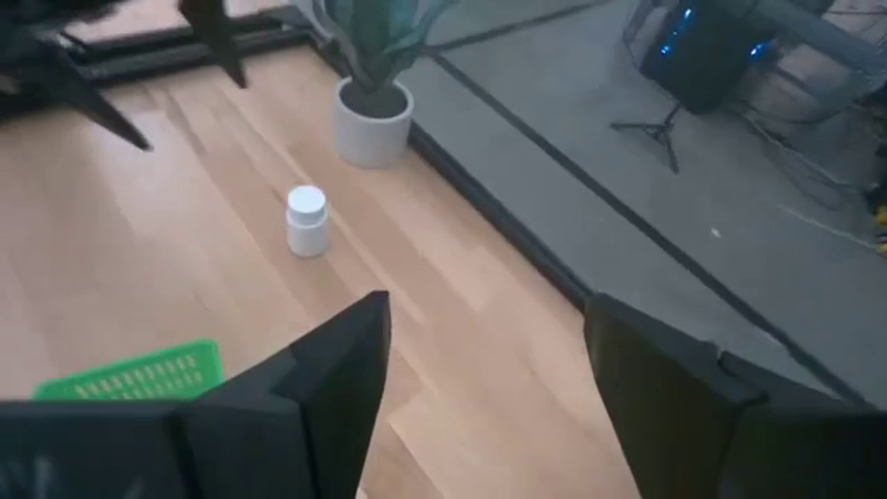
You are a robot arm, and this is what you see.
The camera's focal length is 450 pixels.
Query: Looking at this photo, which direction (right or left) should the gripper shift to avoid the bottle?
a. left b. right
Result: b
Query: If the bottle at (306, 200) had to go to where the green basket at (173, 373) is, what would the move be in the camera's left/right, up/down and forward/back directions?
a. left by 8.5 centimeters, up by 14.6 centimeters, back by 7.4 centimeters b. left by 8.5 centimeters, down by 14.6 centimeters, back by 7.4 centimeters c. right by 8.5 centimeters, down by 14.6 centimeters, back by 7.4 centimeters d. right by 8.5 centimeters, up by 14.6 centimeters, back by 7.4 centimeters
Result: b
